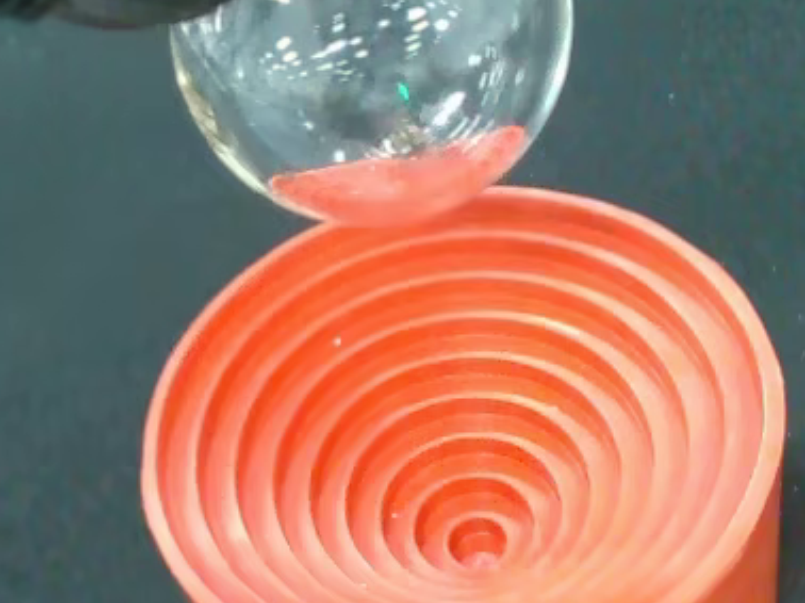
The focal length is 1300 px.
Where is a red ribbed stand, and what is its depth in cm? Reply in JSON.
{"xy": [475, 489], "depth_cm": 23.3}
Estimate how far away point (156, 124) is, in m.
0.36
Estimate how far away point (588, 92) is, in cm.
32.5
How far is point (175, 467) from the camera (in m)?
0.21
